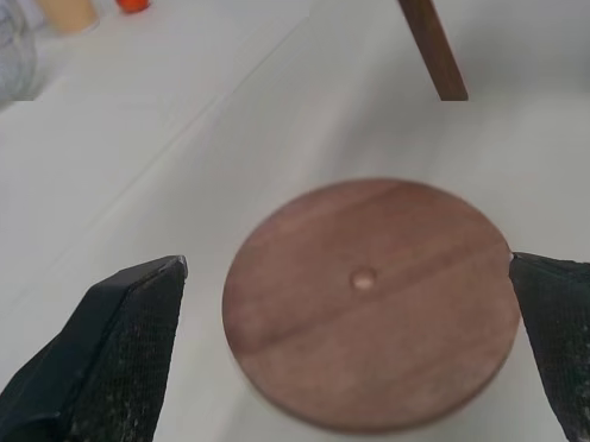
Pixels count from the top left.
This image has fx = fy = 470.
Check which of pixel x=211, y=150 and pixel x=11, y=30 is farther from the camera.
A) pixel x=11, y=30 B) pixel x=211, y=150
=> A
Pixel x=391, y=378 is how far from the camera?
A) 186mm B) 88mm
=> A
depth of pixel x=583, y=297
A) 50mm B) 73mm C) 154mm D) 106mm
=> B
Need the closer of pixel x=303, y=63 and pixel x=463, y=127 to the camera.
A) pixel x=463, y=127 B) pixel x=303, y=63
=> A
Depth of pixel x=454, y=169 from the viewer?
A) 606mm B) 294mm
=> B
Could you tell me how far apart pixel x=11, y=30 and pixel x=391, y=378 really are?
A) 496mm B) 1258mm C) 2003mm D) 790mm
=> A
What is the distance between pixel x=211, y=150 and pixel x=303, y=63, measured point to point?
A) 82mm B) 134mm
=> B
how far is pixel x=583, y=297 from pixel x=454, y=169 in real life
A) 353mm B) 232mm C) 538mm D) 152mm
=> B
